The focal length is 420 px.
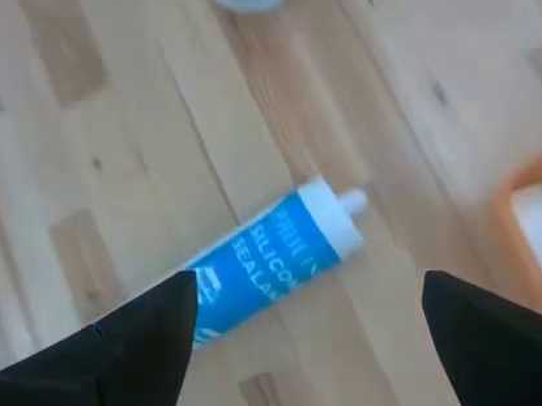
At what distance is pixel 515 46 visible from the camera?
0.825 feet

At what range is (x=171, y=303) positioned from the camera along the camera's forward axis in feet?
0.282

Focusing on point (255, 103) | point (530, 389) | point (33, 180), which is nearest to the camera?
point (530, 389)

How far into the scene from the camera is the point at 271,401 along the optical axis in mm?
263

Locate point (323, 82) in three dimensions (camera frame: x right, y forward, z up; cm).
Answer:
(3.4, 27.4, 7.7)

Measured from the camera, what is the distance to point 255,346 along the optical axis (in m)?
0.268

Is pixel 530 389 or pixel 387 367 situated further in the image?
pixel 387 367

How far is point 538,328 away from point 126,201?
0.886 feet

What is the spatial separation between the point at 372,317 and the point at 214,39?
21.2 cm

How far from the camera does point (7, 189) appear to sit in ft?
1.046

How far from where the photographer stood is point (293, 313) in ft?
0.869

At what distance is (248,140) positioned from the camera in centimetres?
28.2

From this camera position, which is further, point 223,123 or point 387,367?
point 223,123

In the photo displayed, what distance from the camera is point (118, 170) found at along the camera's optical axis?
0.300 meters

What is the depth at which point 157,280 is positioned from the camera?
286 mm

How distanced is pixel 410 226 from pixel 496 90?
0.313ft

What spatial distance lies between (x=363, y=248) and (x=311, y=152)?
6.9cm

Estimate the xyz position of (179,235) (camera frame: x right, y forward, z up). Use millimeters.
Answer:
(-62, 286, -22)

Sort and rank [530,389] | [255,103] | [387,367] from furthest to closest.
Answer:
[255,103] → [387,367] → [530,389]

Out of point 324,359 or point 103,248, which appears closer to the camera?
point 324,359

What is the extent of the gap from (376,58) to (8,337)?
325 millimetres

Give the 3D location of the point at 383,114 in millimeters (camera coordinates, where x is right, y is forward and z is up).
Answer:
(70, 265, 55)

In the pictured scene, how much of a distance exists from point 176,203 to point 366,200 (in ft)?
0.413
